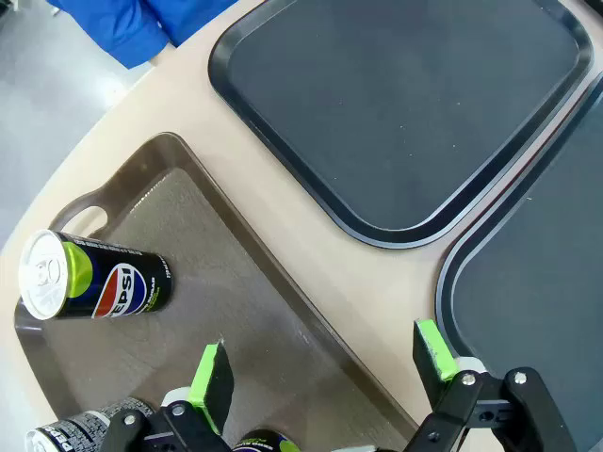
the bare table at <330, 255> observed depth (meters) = 0.244
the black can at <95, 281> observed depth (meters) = 0.167
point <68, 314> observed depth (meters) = 0.154
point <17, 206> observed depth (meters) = 1.154
